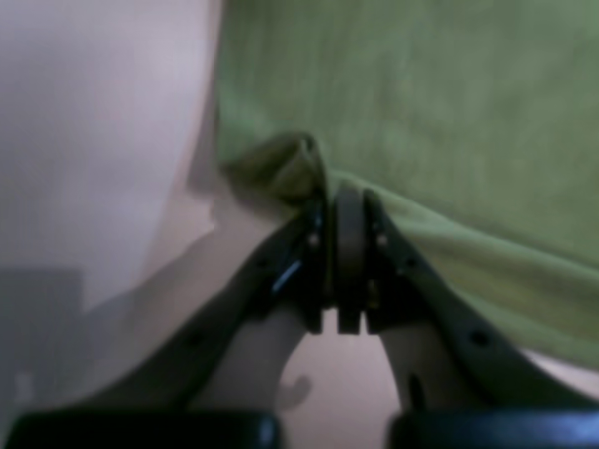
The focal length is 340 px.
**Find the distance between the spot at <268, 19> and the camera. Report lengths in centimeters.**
approx. 15.8 centimeters

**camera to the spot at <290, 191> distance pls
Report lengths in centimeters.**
approx. 15.0 centimeters

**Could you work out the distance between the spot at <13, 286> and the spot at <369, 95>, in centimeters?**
approx. 17.4 centimeters

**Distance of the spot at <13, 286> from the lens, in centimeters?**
approx. 14.5 centimeters

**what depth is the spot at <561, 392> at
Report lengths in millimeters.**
approx. 46 millimeters

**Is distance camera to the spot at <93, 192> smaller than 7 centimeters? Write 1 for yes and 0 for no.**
0

